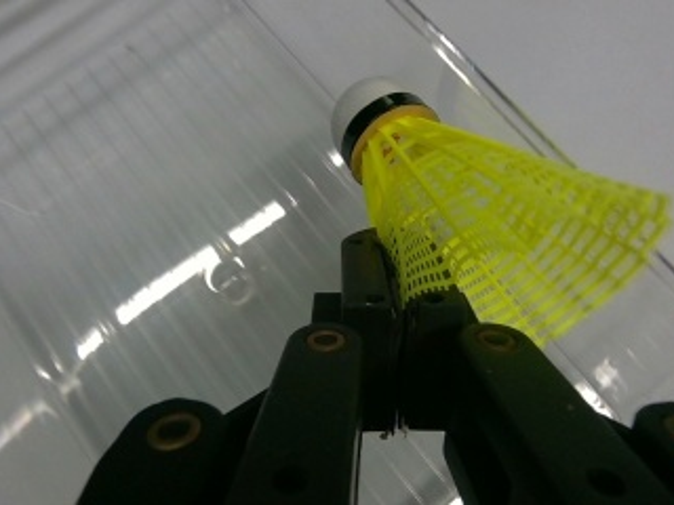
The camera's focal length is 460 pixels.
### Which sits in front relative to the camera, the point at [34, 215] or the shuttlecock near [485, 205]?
The shuttlecock near [485, 205], by the look of it.

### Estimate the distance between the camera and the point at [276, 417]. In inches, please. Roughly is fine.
2 in, roughly.

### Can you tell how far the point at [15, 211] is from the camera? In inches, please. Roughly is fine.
It's 7 in away.

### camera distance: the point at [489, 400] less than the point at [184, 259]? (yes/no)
Yes.

